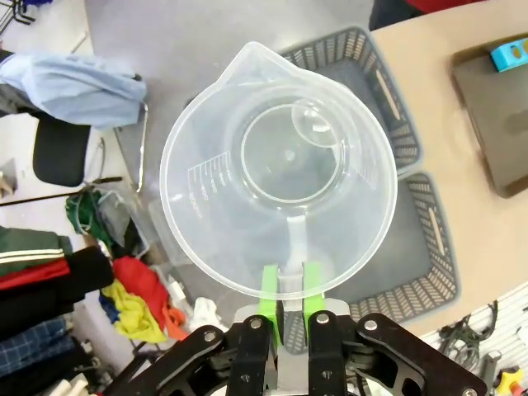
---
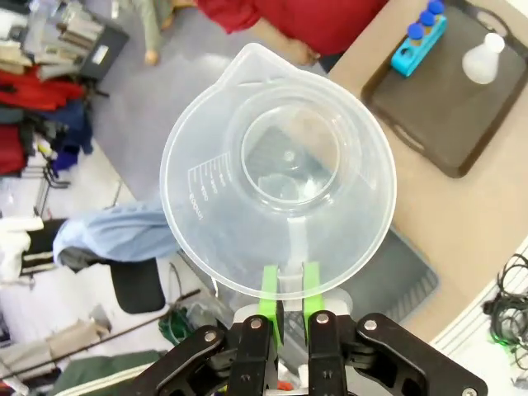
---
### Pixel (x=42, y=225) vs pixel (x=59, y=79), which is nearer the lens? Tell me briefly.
Going with pixel (x=42, y=225).

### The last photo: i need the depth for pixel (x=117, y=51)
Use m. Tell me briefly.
2.246 m or so.

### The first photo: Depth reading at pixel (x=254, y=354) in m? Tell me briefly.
Maybe 0.090 m.

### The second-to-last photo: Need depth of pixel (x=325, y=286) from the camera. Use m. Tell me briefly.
It's about 0.123 m away.

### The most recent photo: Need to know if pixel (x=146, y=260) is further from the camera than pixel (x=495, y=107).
yes

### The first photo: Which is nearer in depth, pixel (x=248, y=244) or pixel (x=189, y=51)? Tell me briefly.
Pixel (x=248, y=244), by the look of it.

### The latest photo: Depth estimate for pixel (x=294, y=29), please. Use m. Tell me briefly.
It's roughly 0.668 m from the lens.

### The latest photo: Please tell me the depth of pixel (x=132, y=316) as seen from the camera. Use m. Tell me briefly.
2.231 m, roughly.

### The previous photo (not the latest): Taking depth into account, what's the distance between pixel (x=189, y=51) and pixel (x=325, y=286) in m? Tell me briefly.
The distance is about 1.646 m.

